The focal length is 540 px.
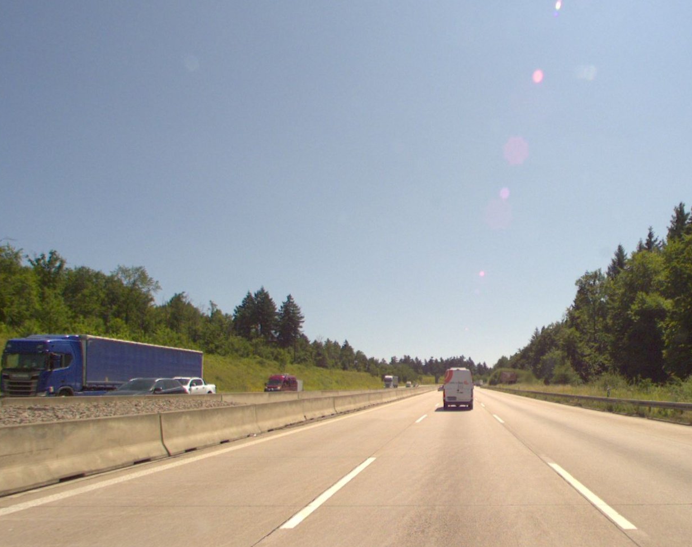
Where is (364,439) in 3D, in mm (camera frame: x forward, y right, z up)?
(15351, 572, -4731)

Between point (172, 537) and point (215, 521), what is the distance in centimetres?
61

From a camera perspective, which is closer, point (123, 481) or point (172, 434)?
point (123, 481)

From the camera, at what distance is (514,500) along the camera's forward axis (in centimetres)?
651

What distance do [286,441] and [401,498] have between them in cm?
887

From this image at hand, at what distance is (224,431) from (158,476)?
654cm

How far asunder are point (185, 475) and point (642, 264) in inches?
2859

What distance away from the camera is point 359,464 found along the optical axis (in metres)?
10.3

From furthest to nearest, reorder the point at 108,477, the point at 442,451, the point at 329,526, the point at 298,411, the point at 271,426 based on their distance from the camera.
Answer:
1. the point at 298,411
2. the point at 271,426
3. the point at 442,451
4. the point at 108,477
5. the point at 329,526

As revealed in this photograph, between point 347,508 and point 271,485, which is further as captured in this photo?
point 271,485

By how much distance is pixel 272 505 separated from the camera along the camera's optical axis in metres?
6.97

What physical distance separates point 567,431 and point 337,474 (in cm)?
1073

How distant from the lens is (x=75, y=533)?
604 cm

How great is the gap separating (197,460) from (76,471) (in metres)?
2.32

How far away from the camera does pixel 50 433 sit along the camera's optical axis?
393 inches

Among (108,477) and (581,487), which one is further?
(108,477)

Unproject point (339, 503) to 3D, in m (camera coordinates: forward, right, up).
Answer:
(6.80, -0.09, -2.94)

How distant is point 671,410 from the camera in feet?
70.6

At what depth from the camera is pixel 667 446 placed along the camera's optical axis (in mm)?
11788

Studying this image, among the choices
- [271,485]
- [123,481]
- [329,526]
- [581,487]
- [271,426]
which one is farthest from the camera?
[271,426]

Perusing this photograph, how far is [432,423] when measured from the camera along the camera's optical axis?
857 inches

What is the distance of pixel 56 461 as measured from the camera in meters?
9.94

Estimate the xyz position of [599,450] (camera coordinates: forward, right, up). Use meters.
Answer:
(11.38, 5.91, -3.99)
